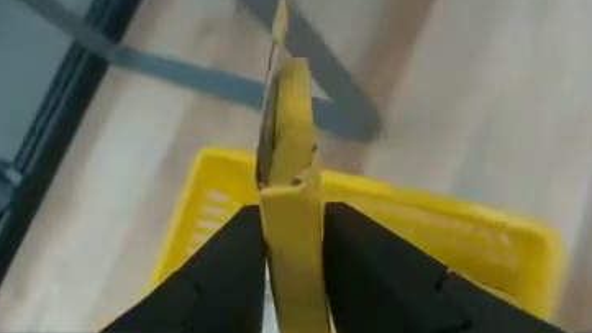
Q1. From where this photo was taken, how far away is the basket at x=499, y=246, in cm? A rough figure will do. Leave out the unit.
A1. 17

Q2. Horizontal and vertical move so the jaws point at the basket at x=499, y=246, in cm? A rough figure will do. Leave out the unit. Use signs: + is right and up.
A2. [+7, -4]

